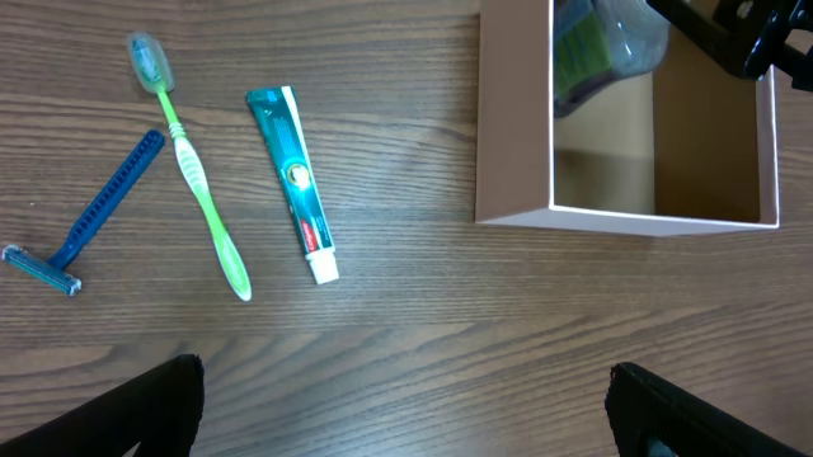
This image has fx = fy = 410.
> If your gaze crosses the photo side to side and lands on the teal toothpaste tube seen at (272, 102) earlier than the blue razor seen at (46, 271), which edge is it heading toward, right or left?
left
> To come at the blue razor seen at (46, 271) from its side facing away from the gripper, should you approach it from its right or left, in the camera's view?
left
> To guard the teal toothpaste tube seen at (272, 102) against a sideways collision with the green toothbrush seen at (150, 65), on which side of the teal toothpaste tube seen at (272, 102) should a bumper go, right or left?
left
